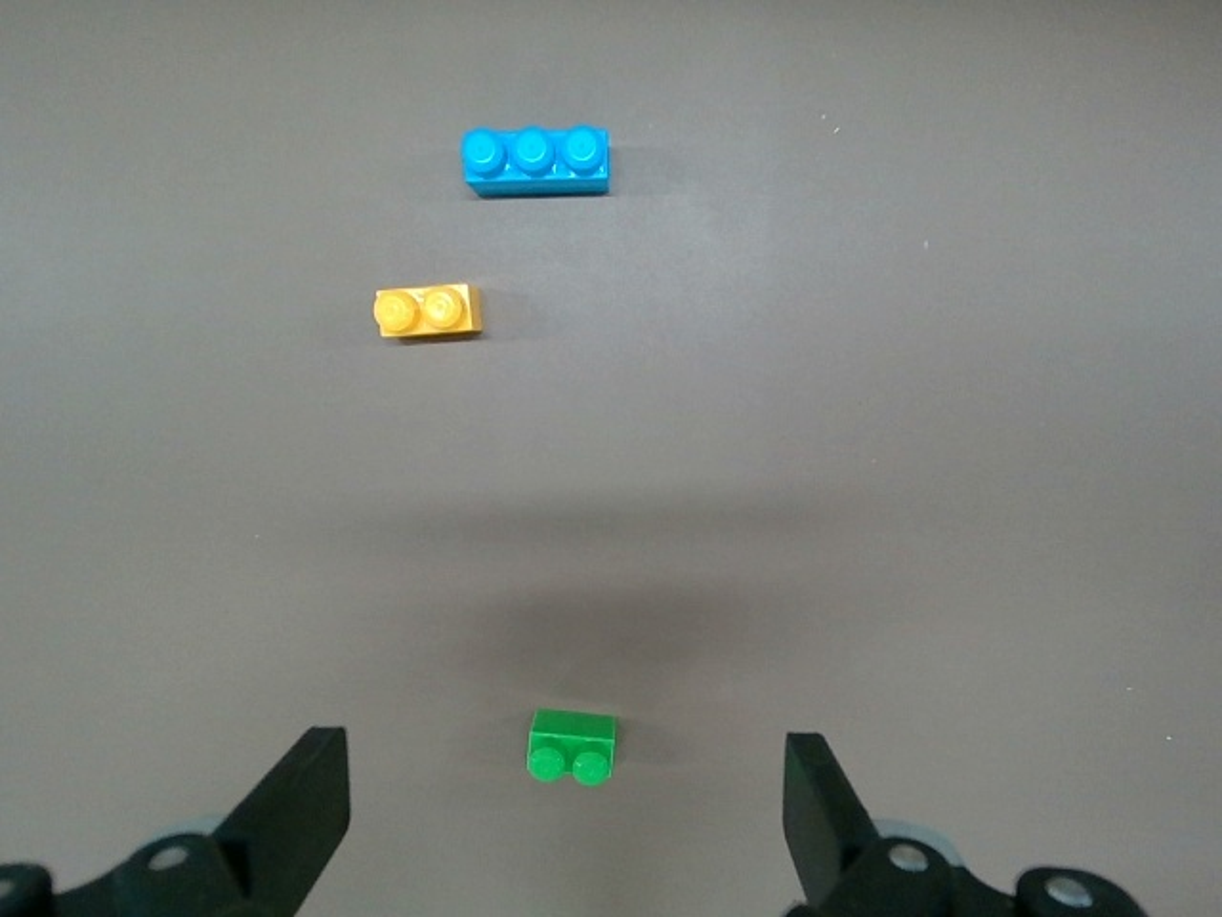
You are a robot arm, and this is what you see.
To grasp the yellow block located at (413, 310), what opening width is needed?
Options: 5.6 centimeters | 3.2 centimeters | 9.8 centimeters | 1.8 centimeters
3.2 centimeters
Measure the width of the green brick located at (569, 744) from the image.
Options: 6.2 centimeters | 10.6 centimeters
6.2 centimeters
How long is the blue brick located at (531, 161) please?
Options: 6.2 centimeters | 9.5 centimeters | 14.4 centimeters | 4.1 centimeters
9.5 centimeters
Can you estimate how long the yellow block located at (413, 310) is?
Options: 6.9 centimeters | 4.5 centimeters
6.9 centimeters
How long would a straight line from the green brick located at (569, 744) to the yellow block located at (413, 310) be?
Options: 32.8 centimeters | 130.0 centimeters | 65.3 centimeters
32.8 centimeters
